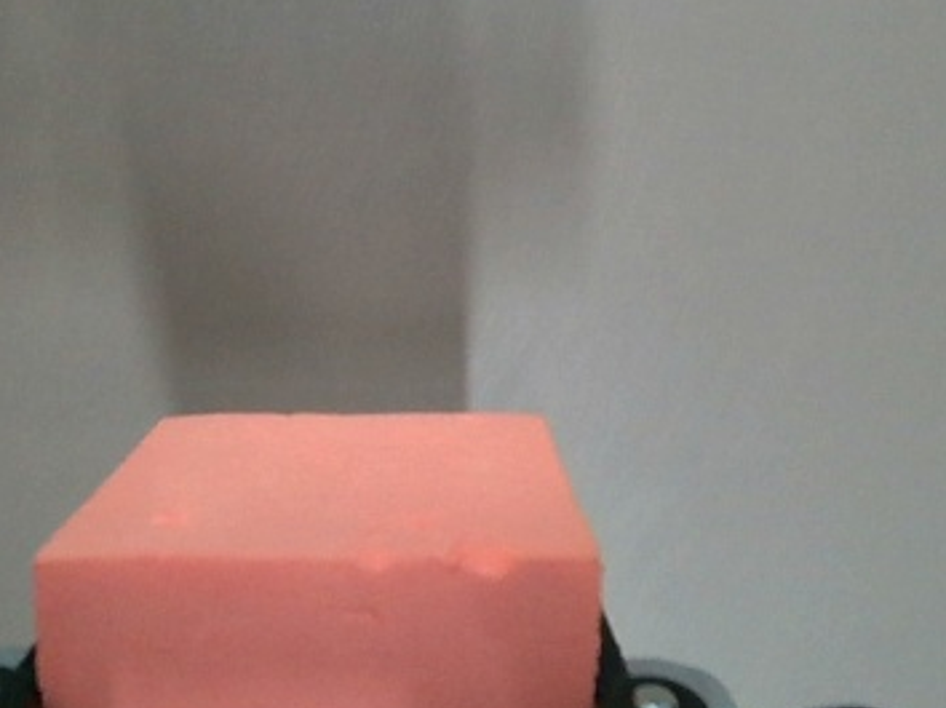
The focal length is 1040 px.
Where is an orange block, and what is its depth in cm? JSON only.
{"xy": [322, 623], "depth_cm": 11.1}
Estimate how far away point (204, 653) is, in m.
0.111
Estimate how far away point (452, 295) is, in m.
0.228
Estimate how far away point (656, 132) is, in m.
0.223
